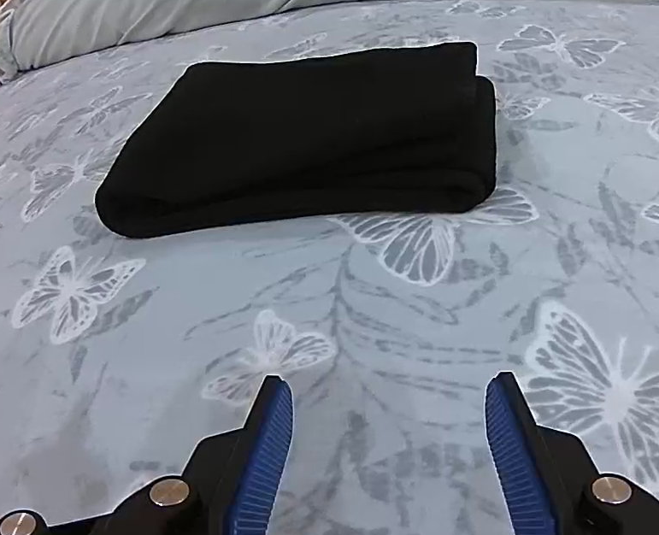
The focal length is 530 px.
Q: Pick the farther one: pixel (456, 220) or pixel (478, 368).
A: pixel (456, 220)
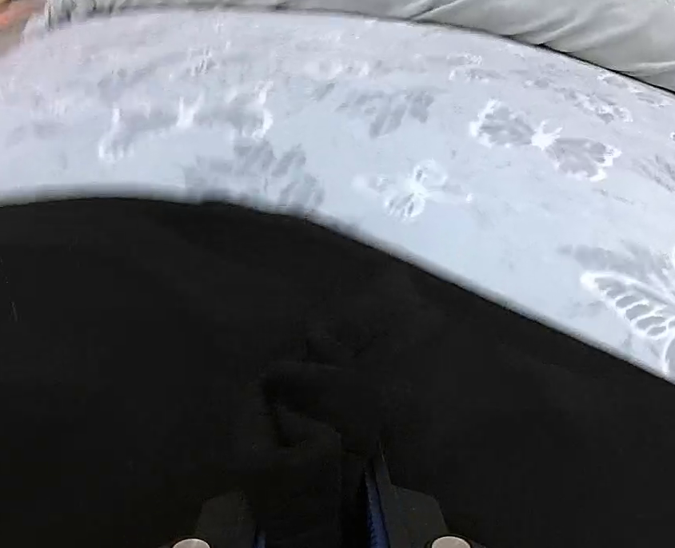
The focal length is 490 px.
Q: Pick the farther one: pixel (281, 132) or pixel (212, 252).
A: pixel (281, 132)
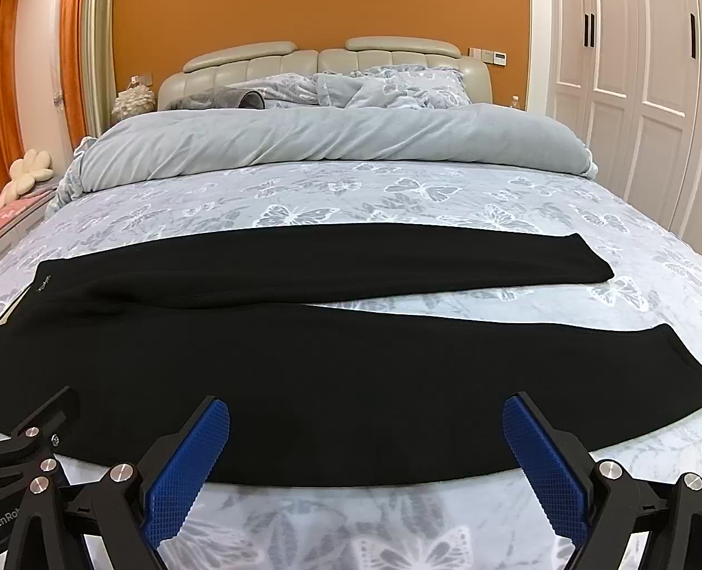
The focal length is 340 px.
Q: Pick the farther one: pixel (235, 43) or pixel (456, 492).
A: pixel (235, 43)
